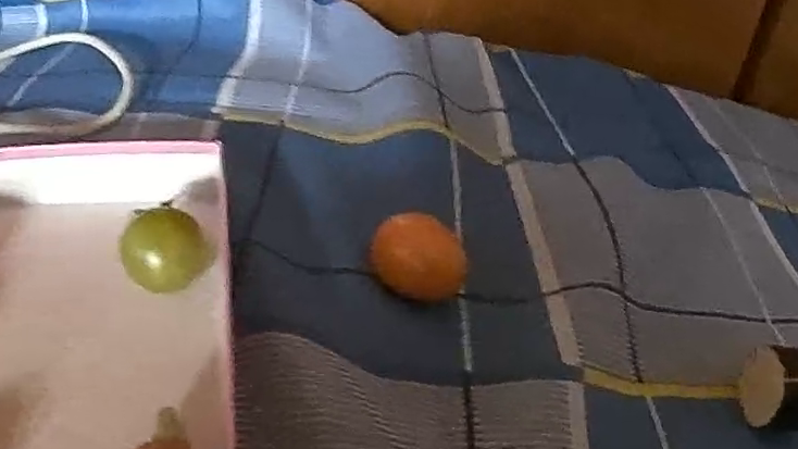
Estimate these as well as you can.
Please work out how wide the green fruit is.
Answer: approx. 3.2 centimeters
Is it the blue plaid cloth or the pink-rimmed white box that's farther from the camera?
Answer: the blue plaid cloth
